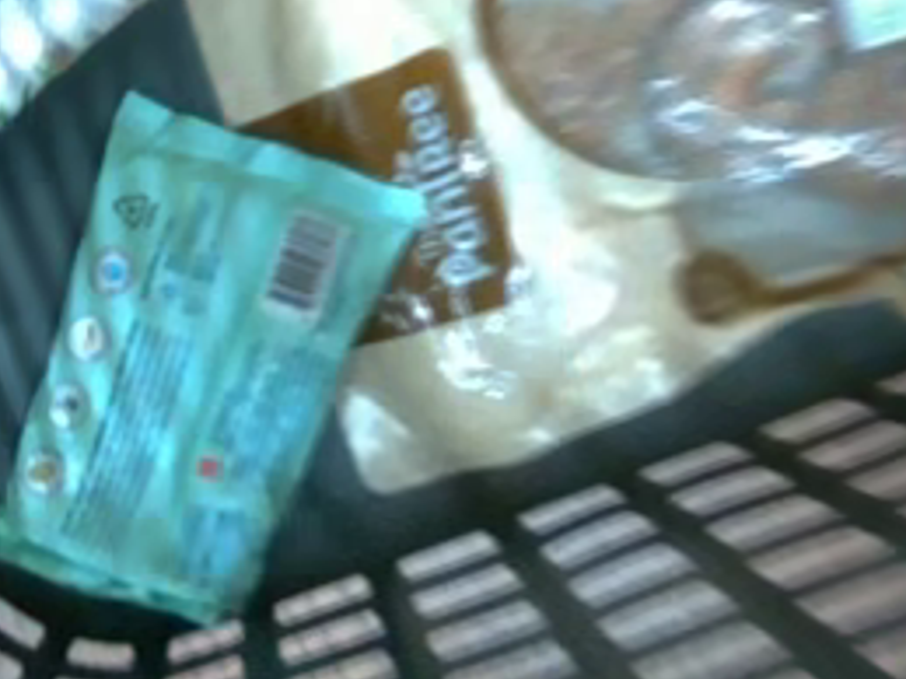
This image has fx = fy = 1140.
**how big is the pale green packet lengthwise
Use mm. Roughly is fine.**
128 millimeters

**distance from camera to the pale green packet, in mm? Roughly is fine.**
305 millimeters

**The pale green packet — how wide is it in reality, in mm? Roughly is fine.**
75 millimeters

